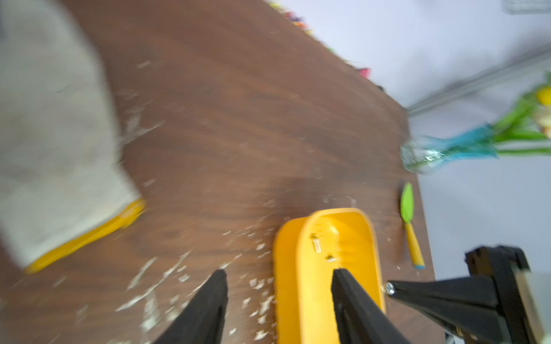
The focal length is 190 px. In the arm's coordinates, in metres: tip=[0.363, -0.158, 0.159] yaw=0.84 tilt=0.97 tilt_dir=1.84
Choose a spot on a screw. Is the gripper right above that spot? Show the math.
Screw: at (389, 288)
Where the gripper would land: (193, 255)
Gap right in the image ≈ 0.145 m
Gap up in the image ≈ -0.027 m
Image right, in the arm's axes = (cos(yaw), sin(yaw)) = (cos(0.84), sin(0.84)) = (0.667, 0.745)
Image up, in the arm's axes = (-sin(yaw), cos(yaw)) = (-0.745, 0.667)
Move = gap right × image right + gap up × image up = 0.145 × (0.667, 0.745) + (-0.027) × (-0.745, 0.667) = (0.117, 0.090) m
New position = tip + move = (0.363, -0.158) + (0.117, 0.090) = (0.480, -0.068) m
Length of the move = √(0.117² + 0.090²) = 0.148 m
Lined up (within 0.02 m)? 0.148 ≥ 0.02, so no
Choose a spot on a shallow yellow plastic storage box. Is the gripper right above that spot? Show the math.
Shallow yellow plastic storage box: at (326, 241)
Where the gripper would land: (193, 255)
Gap right in the image ≈ 0.214 m
Gap up in the image ≈ 0.007 m
Image right, in the arm's axes = (cos(yaw), sin(yaw)) = (cos(0.84), sin(0.84)) = (0.667, 0.745)
Image up, in the arm's axes = (-sin(yaw), cos(yaw)) = (-0.745, 0.667)
Move = gap right × image right + gap up × image up = 0.214 × (0.667, 0.745) + 0.007 × (-0.745, 0.667) = (0.138, 0.164) m
New position = tip + move = (0.363, -0.158) + (0.138, 0.164) = (0.501, 0.006) m
Length of the move = √(0.138² + 0.164²) = 0.214 m
Lined up (within 0.02 m)? 0.214 ≥ 0.02, so no
